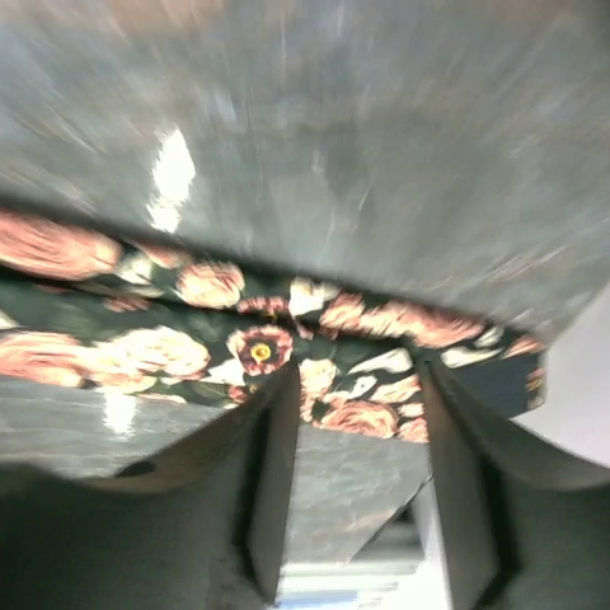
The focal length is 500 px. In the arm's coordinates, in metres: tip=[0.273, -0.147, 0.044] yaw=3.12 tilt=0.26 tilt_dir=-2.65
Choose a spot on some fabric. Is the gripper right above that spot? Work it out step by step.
Fabric: pixel (73, 305)
Where the gripper would land: (337, 290)
Gap right in the image: about -0.083 m
Gap up in the image: about 0.013 m (measured parallel to the ground, though from here the point appears below the landing spot)
Image right, in the arm's axes = (cos(yaw), sin(yaw)) = (cos(3.12), sin(3.12)) = (-1.000, 0.022)
Image up, in the arm's axes = (-sin(yaw), cos(yaw)) = (-0.022, -1.000)
Move = gap right * image right + gap up * image up = -0.083 * (-1.000, 0.022) + 0.013 * (-0.022, -1.000) = (0.083, -0.015) m
Target = tip + move = (0.273, -0.147) + (0.083, -0.015) = (0.356, -0.162) m
Length of the move = sqrt(0.083^2 + (-0.015)^2) = 0.084 m
Lined up (within 0.02 m)? 0.084 >= 0.02, so no
